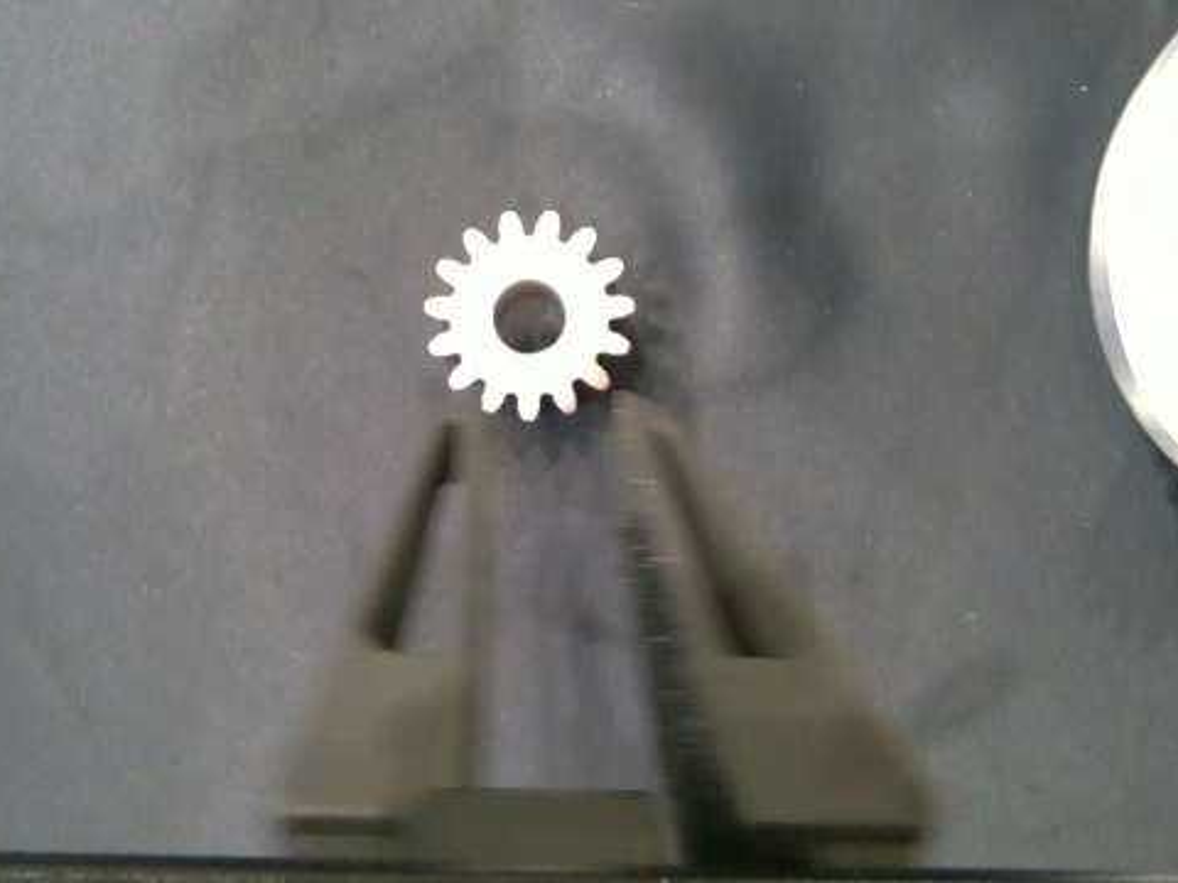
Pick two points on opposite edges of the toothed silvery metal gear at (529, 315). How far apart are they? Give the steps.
True size ≈ 4.0 cm
Edges: (470, 256), (602, 388)
Size in pixels = √((602 − 470)² + (388 − 256)²) = 187 px
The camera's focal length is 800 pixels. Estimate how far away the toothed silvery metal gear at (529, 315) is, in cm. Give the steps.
Distance from the camera = focal length × true size / size in pixels = 800 × 4.0 / 187 = 17.1 cm
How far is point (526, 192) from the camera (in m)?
0.18
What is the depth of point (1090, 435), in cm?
17.9
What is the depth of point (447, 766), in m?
0.07
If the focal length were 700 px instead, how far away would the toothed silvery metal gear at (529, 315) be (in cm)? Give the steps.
Distance from the camera = focal length × true size / size in pixels = 700 × 4.0 / 187 = 15.0 cm
